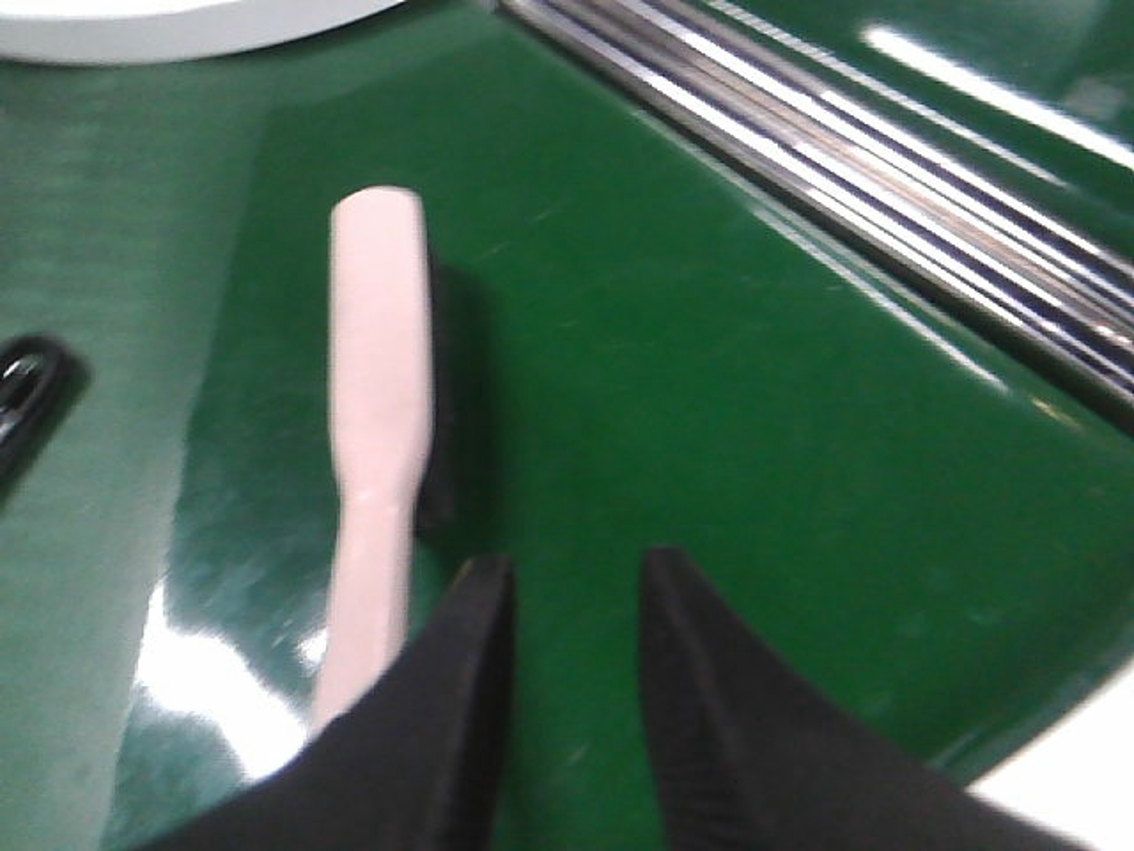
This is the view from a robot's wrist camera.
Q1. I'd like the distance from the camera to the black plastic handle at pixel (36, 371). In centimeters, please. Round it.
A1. Roughly 40 centimeters.

